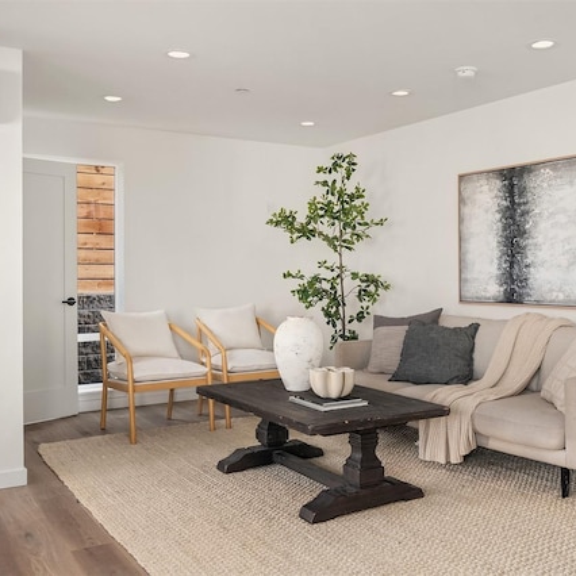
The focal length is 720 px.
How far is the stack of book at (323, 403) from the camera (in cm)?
365.0
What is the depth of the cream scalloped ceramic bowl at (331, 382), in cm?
369.5
